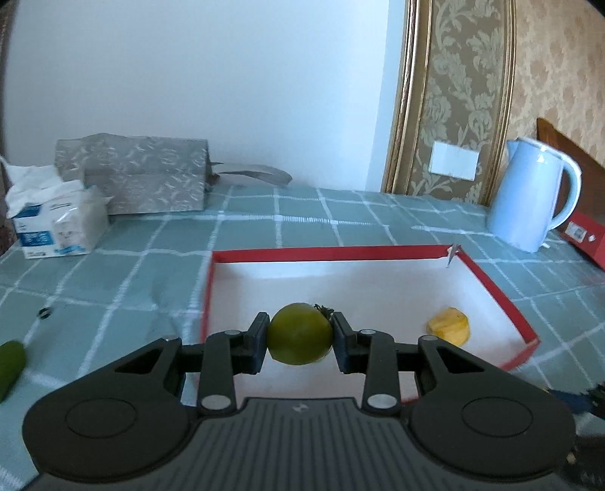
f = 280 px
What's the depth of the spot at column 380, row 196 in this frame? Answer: I'd estimate 24.2 in.
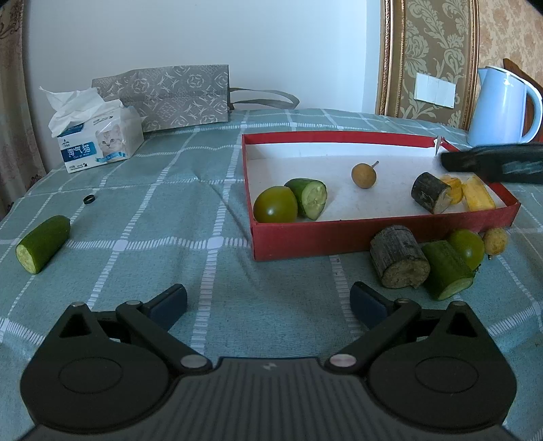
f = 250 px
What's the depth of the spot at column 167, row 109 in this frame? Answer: I'd estimate 16.5 in.
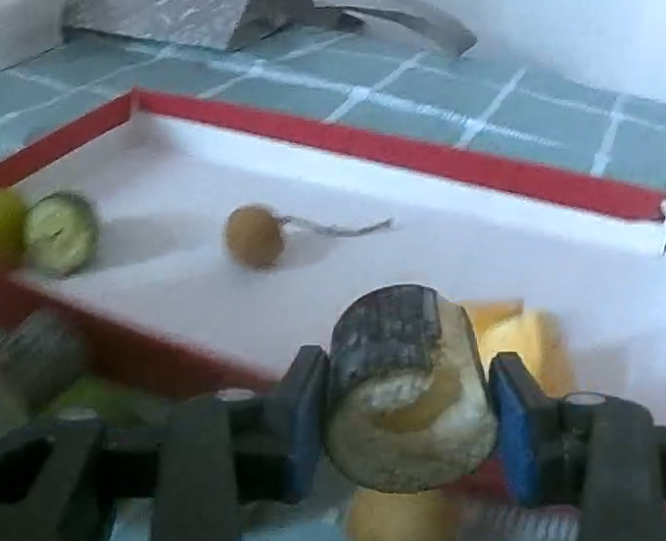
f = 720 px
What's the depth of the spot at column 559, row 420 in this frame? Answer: I'd estimate 3.9 in.
